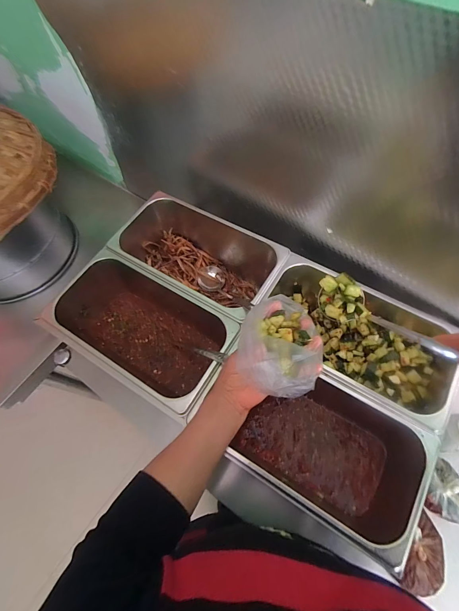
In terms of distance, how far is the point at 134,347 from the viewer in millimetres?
606

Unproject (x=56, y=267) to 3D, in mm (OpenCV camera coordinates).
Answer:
(-424, -92, 735)

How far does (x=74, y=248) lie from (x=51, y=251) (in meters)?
0.07

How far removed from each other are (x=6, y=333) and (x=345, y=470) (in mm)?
811

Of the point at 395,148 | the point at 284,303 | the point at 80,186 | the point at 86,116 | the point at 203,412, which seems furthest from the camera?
the point at 80,186

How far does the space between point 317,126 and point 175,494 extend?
26.48 inches

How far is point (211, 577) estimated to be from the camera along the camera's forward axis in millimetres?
225

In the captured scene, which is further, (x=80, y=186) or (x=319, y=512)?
(x=80, y=186)

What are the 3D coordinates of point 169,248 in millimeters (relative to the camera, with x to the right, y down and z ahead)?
(-139, -134, 698)

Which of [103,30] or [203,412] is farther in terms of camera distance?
[103,30]

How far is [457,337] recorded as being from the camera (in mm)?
305

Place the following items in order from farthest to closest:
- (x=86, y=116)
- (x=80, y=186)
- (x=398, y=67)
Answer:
(x=80, y=186)
(x=86, y=116)
(x=398, y=67)

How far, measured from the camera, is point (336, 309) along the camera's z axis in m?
0.43

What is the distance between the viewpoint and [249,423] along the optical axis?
0.52m

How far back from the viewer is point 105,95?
610 mm

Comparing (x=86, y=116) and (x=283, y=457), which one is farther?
(x=86, y=116)

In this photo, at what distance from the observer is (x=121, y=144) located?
0.71 meters

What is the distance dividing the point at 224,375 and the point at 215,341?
204 mm

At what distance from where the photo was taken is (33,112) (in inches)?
32.55

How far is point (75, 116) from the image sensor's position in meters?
0.72

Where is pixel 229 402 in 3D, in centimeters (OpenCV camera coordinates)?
(0.0, 13.0, 40.4)

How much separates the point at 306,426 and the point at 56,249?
0.69 metres

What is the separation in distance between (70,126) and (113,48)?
29.3 centimetres
